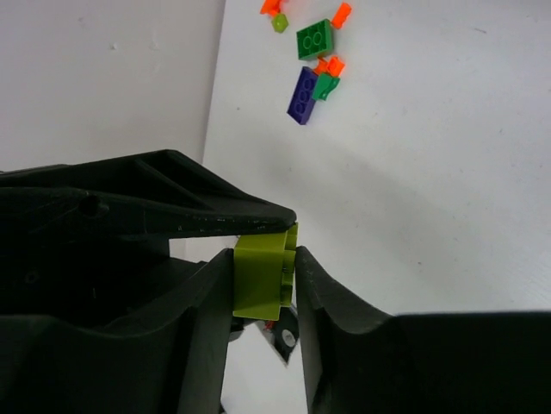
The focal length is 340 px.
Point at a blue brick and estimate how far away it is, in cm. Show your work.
Position in the image: (301, 107)
Edge pixels: (296, 121), (312, 72)
Size in the image = sqrt((312 - 296)^2 + (121 - 72)^2) = 52 px
True size: about 6.4 cm
Depth = focal length * true size / size in the image = 340 * 6.4 / 52 = 41.8 cm
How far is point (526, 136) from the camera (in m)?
0.26
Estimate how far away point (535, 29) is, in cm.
24.0
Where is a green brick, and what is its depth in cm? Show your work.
Position in the image: (314, 39)
Edge pixels: (310, 26), (318, 55)
Size in the image = sqrt((318 - 310)^2 + (55 - 26)^2) = 30 px
True size: about 3.5 cm
Depth = focal length * true size / size in the image = 340 * 3.5 / 30 = 39.7 cm
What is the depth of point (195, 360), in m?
0.07
